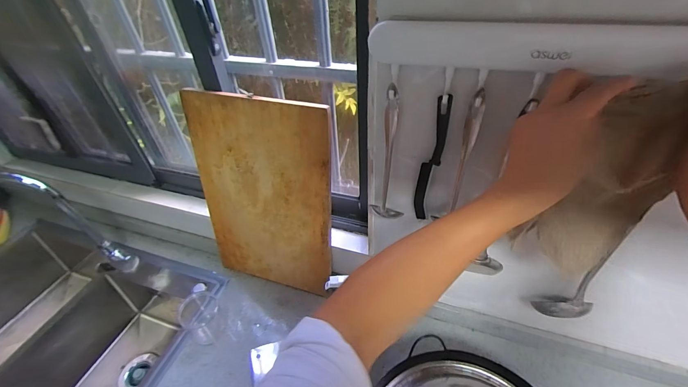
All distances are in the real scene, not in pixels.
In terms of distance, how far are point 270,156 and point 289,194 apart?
8.7cm

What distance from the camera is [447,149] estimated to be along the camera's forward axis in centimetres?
44.6

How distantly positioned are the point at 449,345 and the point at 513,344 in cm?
13.2

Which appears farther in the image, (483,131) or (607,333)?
(607,333)

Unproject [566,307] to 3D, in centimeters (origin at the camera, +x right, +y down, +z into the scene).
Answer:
(37.3, 19.1, 52.3)

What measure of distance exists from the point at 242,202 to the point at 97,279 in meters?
0.536

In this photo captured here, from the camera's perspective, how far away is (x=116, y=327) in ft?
3.637

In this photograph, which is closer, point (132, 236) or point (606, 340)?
point (606, 340)

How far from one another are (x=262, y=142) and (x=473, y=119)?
0.385 meters

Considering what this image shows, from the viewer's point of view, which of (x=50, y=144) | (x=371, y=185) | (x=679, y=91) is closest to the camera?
(x=679, y=91)

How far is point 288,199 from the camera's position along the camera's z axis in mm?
659

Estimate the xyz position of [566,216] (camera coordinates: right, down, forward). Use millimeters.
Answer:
(263, 27, 369)

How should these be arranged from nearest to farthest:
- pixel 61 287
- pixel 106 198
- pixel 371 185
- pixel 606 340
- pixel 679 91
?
pixel 679 91 < pixel 371 185 < pixel 606 340 < pixel 106 198 < pixel 61 287

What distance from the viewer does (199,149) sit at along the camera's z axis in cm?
67.0

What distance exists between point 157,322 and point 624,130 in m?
1.217

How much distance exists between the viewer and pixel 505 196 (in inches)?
12.43

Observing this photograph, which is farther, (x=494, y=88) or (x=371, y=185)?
(x=371, y=185)

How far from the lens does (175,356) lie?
683mm

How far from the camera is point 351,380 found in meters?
0.242

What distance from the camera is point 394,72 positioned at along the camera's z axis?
0.406 metres

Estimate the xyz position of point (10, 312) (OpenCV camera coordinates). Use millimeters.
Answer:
(-1160, 412, 1084)

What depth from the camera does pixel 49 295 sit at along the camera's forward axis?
1061 mm

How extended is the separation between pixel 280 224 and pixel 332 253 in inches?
5.30
